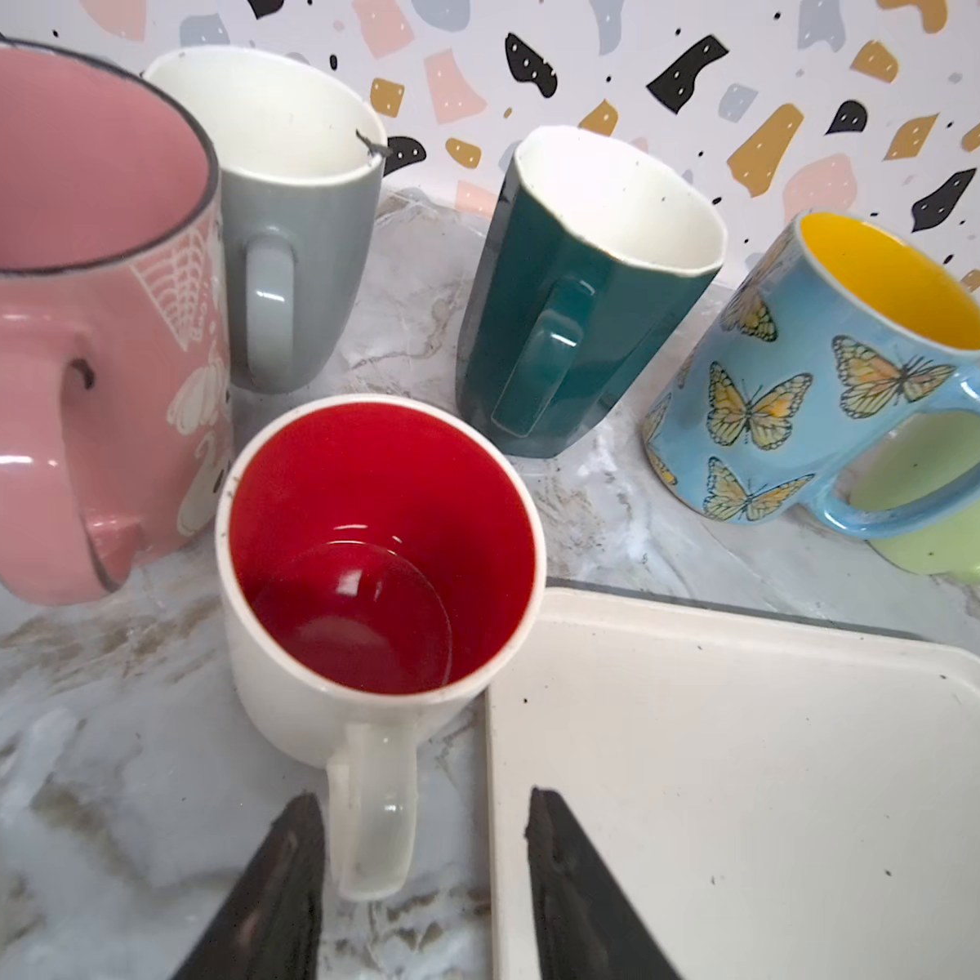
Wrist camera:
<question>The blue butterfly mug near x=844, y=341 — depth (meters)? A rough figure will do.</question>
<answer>Around 0.20 meters</answer>
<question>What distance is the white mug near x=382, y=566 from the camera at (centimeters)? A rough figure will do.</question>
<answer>Around 21 centimeters</answer>
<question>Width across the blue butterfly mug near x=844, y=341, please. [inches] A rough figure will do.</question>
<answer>Around 5 inches</answer>
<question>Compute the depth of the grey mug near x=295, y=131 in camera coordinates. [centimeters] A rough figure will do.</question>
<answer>Around 22 centimeters</answer>
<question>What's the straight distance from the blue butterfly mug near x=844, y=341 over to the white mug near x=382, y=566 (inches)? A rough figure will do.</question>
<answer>Around 7 inches</answer>
